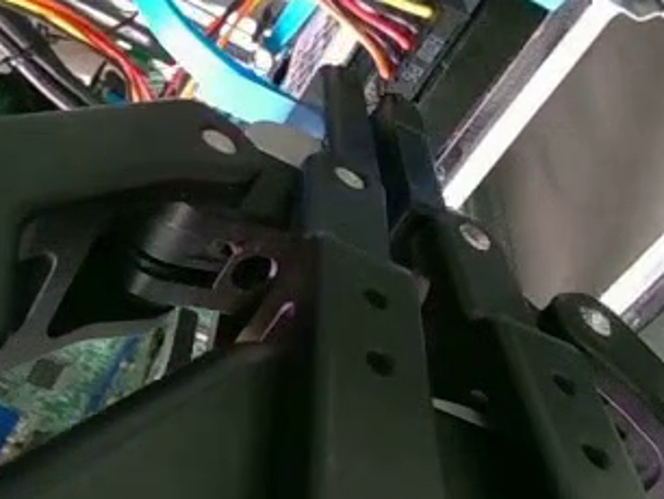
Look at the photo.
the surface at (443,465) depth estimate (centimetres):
8.9
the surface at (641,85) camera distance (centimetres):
26.2
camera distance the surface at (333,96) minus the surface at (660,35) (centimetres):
-11.5
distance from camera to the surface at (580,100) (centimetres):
30.0
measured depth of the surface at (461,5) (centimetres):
16.3
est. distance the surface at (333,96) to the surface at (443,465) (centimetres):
7.6
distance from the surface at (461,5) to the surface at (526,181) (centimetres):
15.8
